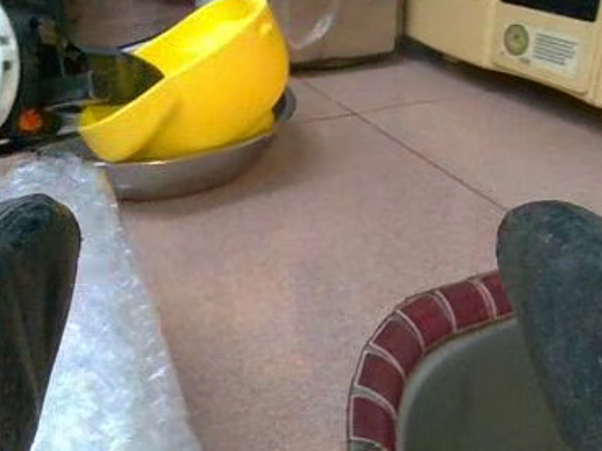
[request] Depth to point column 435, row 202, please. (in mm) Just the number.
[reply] 322
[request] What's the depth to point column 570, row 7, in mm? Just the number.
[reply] 368
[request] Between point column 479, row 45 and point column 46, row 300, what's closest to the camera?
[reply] point column 46, row 300
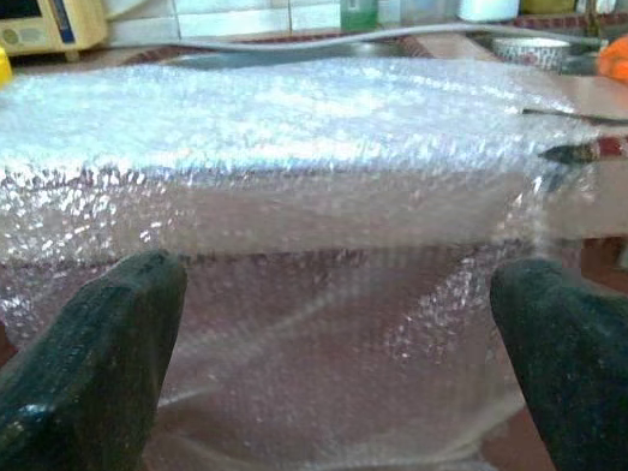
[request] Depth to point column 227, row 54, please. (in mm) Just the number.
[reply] 754
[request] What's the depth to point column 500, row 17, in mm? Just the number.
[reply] 747
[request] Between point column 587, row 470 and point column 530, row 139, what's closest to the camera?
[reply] point column 587, row 470
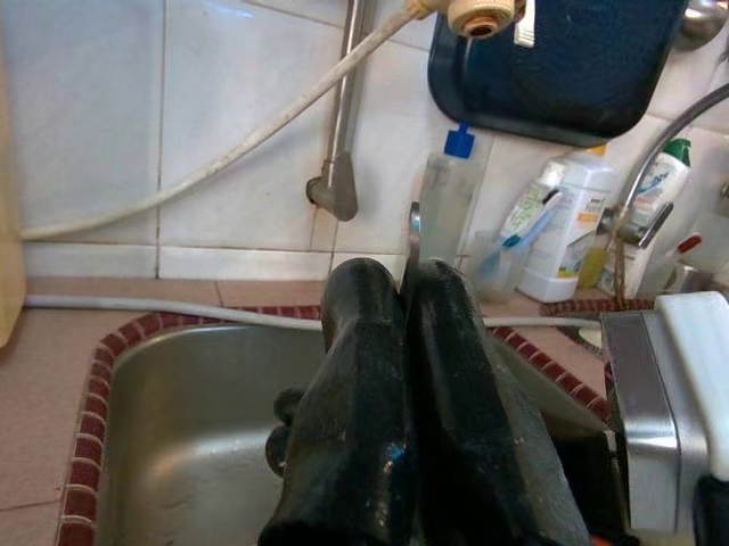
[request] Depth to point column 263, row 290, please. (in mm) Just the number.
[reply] 495
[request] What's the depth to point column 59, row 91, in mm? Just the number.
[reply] 377
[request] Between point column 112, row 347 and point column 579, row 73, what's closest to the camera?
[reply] point column 112, row 347
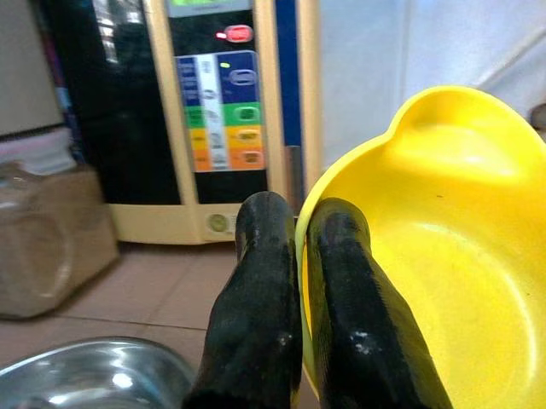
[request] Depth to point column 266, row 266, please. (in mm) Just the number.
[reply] 69
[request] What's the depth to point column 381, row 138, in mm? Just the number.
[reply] 129
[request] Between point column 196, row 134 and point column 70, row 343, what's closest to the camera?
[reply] point column 70, row 343
